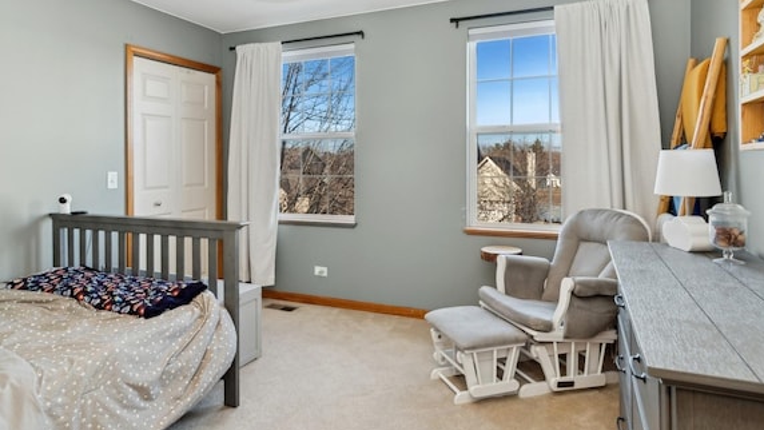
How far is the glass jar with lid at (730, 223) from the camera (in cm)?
174.1
